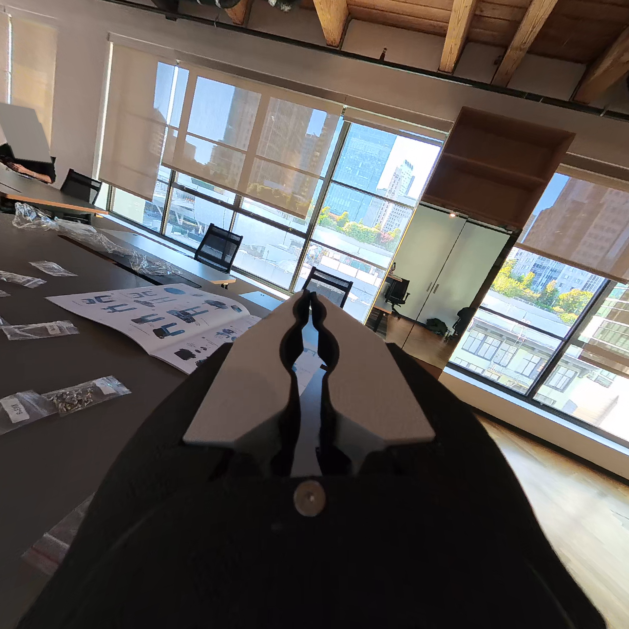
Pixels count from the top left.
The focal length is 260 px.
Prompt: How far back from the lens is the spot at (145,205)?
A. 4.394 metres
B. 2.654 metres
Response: A

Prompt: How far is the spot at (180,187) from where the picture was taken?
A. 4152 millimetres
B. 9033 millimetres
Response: A

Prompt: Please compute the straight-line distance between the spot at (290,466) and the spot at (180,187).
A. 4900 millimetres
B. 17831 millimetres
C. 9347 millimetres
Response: A

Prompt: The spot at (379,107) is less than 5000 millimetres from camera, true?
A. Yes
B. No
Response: A

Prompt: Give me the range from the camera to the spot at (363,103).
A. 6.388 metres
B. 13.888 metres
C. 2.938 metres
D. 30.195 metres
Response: C

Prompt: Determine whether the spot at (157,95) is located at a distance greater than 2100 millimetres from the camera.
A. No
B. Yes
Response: B

